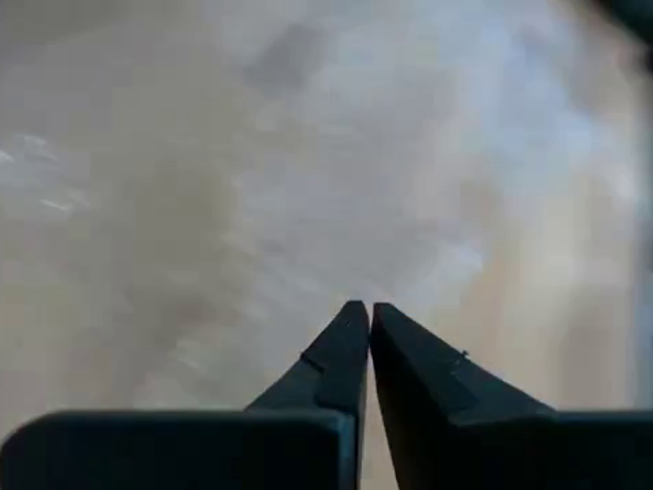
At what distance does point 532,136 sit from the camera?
25.2 centimetres

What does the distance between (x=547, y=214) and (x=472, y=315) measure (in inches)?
3.40

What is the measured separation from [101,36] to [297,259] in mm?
107

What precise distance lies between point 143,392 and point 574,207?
23.0 centimetres

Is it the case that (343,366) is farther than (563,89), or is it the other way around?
(563,89)

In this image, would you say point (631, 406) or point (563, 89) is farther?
point (563, 89)

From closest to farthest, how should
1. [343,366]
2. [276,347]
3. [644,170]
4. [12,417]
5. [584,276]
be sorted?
[343,366]
[12,417]
[276,347]
[584,276]
[644,170]

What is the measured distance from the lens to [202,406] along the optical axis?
0.400 ft

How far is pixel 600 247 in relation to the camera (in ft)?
0.77

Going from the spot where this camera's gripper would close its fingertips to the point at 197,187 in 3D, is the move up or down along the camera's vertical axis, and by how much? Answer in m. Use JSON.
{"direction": "up", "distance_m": 0.040}

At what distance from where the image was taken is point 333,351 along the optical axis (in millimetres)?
76

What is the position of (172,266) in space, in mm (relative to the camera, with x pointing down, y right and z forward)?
(6, -47, 135)

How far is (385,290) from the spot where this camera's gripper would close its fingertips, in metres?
0.06

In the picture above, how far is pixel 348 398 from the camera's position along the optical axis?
6.1 centimetres

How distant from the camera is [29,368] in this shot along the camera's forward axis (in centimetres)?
10.9

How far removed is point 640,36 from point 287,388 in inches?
18.36

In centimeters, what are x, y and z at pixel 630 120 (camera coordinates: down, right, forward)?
(-9.1, 22.3, 31.8)

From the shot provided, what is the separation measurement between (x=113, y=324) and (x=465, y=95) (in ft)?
0.68

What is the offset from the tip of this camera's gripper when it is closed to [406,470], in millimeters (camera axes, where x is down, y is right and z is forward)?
(19, 2, -33)

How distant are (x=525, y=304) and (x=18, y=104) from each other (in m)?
0.20

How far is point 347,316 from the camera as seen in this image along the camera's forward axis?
9.4 centimetres

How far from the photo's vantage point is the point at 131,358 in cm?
12.0

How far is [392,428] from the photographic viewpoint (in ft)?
0.28

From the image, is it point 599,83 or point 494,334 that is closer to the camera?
point 494,334

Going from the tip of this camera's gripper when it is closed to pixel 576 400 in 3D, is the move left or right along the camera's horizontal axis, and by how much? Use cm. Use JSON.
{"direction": "right", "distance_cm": 9.3}

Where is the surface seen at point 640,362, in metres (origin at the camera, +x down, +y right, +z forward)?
(0.057, 0.151, 0.207)

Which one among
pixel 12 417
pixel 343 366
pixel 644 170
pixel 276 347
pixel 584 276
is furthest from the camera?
pixel 644 170
